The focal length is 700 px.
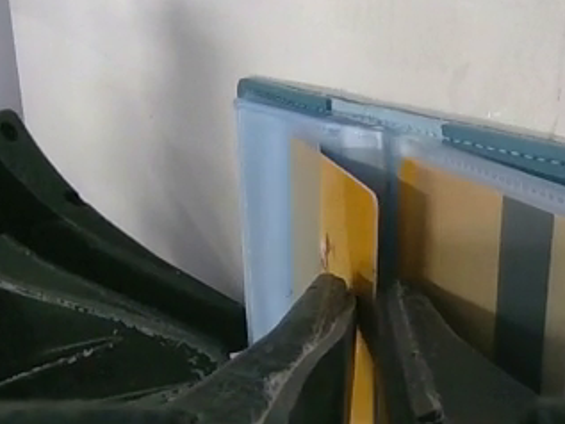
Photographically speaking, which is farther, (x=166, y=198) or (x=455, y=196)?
(x=166, y=198)

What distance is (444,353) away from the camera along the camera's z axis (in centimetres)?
9.5

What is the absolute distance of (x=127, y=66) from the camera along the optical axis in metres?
0.344

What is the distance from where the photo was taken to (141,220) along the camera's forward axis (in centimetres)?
36.5

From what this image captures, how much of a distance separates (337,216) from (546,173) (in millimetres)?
54

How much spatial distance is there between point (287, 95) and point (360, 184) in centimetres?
6.2

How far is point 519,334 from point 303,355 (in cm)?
4.4

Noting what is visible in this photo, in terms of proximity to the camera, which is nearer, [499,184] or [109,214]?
[499,184]

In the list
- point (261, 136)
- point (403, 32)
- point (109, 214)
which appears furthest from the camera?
point (109, 214)

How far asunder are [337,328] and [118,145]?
0.288 metres

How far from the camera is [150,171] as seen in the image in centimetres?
33.9

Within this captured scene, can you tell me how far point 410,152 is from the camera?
0.142 m

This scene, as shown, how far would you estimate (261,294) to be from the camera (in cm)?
21.8

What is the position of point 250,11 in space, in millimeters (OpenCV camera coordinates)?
(-9, -61, 216)

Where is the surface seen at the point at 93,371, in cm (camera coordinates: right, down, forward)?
(-6.0, 5.1, 23.6)

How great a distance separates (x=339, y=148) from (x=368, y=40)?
2.7 cm

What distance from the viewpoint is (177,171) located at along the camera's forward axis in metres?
0.304

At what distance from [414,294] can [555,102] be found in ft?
0.139

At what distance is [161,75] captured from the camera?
0.303 meters

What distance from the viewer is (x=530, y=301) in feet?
0.376

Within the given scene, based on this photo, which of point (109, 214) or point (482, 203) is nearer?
point (482, 203)

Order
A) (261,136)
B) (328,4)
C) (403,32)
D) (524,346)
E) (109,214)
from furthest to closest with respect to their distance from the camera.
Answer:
(109,214) > (261,136) > (328,4) > (403,32) > (524,346)

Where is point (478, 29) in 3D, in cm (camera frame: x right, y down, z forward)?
(3.8, -3.5, 13.0)
